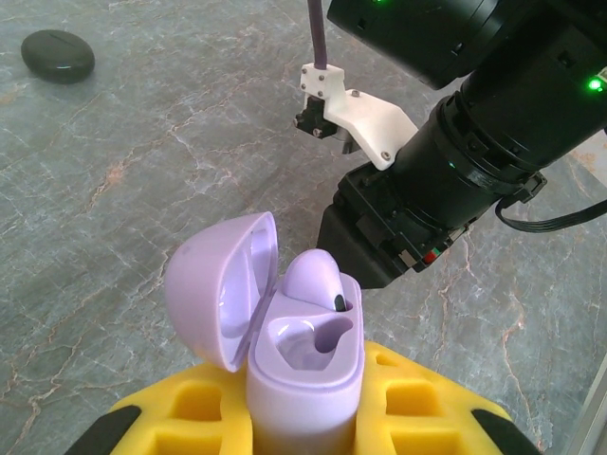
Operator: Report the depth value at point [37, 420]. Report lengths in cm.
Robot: 18.7 centimetres.
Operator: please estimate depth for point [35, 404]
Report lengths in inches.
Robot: 7.5 inches.
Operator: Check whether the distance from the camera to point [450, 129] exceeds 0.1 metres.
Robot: Yes.
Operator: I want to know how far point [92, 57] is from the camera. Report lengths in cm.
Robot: 30.5 centimetres.
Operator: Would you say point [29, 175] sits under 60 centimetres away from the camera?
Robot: Yes.
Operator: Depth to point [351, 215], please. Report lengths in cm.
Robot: 22.8 centimetres.
